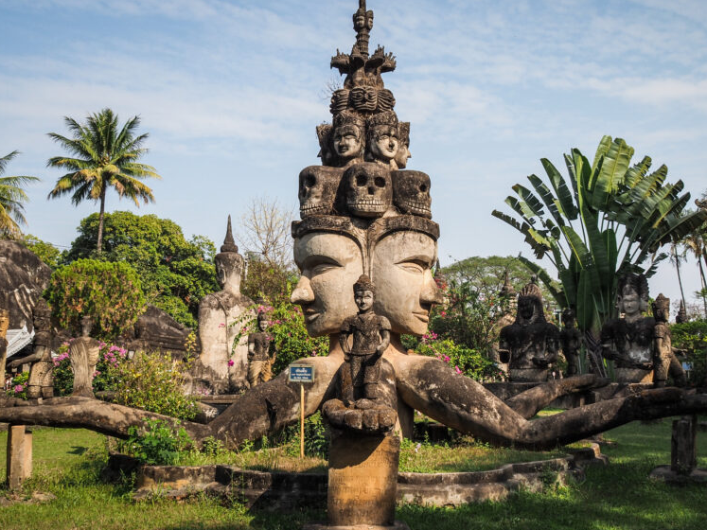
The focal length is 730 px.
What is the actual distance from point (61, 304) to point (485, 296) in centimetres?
1409

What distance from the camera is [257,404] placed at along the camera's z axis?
7532mm

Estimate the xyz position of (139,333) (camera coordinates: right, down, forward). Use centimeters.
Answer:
(-809, 261, 2836)

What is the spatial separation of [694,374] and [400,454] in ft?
47.8

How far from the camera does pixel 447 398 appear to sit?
7121 millimetres

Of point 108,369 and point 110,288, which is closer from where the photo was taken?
point 108,369

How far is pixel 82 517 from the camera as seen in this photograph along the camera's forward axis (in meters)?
6.15

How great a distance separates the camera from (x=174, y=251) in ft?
128

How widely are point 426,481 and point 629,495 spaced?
6.94ft

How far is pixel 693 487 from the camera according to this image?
6996 mm

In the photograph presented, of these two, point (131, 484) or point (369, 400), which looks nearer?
point (369, 400)

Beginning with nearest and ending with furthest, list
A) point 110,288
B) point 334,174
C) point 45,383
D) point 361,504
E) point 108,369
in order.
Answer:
1. point 361,504
2. point 334,174
3. point 45,383
4. point 108,369
5. point 110,288

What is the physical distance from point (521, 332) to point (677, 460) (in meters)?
7.83

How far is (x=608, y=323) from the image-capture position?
1543 cm

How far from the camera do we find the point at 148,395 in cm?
952

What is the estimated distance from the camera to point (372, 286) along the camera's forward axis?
5.93 metres

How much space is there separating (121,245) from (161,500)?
3239 cm

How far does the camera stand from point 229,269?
1675 centimetres

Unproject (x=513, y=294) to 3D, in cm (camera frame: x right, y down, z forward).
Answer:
(534, 100, 2404)

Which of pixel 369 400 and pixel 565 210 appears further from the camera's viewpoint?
pixel 565 210

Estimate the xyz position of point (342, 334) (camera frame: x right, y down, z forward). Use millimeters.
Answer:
(-88, 558, 5870)

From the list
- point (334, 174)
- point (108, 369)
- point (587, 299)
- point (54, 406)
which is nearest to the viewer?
point (54, 406)

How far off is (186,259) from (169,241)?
1.26 meters
